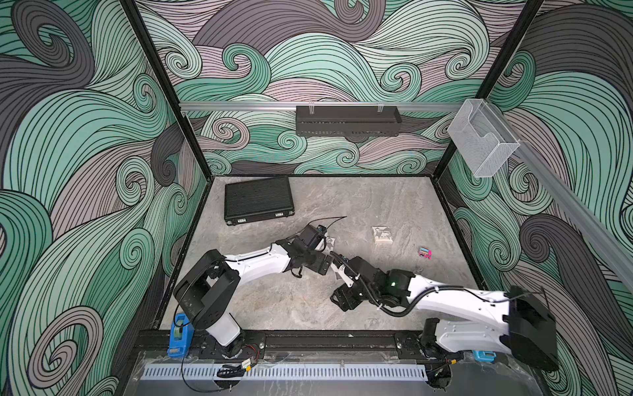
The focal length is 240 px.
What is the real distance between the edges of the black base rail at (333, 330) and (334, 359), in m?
0.079
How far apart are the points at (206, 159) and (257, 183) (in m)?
0.316
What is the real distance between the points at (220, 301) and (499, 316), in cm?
50.7
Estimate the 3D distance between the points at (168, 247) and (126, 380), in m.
0.415
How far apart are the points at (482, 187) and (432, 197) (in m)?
0.231
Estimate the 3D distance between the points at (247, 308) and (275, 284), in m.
0.122
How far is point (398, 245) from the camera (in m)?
0.984
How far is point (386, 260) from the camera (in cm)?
94.2
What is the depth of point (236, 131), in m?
1.086
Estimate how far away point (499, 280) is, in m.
0.866
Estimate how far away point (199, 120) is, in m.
1.037
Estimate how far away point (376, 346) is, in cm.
75.9
